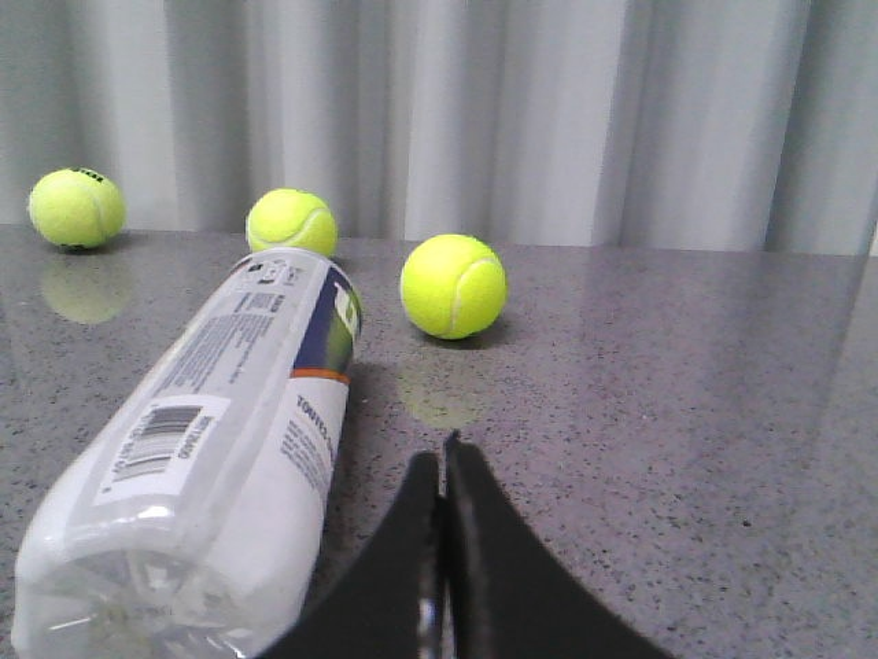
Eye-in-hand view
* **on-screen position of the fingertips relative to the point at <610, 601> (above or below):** Above.
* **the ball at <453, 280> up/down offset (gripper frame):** Down by 5.1 cm.
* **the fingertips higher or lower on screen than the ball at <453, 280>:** Lower.
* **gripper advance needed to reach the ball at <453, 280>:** 28.4 cm.
